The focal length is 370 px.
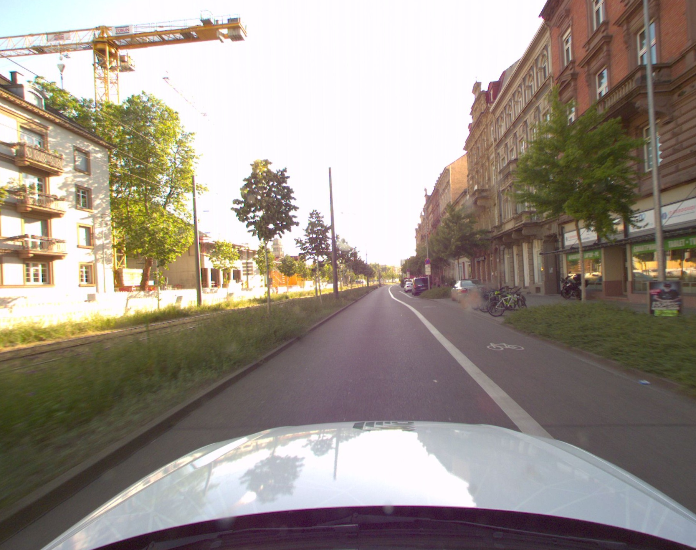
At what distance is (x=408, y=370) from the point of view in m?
6.47

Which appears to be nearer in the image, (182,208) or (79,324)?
(79,324)

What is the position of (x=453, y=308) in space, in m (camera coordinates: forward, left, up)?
(19.64, -5.79, -1.81)

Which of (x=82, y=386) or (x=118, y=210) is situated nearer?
(x=82, y=386)

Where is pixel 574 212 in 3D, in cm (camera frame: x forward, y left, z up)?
(1140, -731, 199)

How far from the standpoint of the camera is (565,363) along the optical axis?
651 centimetres

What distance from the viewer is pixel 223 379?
5947 millimetres

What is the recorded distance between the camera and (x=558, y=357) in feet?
22.9

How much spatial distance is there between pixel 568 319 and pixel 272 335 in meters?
7.29

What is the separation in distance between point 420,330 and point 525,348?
3900 millimetres

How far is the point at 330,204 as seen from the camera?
27052 mm

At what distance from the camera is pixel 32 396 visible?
3973 millimetres

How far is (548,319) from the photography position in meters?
9.29

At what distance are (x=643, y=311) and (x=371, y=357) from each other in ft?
23.0

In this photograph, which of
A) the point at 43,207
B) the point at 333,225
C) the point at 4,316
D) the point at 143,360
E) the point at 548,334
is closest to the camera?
the point at 143,360

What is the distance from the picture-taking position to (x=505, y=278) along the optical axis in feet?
105

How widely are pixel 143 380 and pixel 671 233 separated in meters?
16.5

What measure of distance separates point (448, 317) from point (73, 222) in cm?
3192

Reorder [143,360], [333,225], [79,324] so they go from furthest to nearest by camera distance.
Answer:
[333,225] → [79,324] → [143,360]

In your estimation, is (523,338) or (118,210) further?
(118,210)

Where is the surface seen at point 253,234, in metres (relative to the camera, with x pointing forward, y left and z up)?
(12.60, 3.03, 1.30)

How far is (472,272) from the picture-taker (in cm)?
4438

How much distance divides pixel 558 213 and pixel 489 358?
731 cm
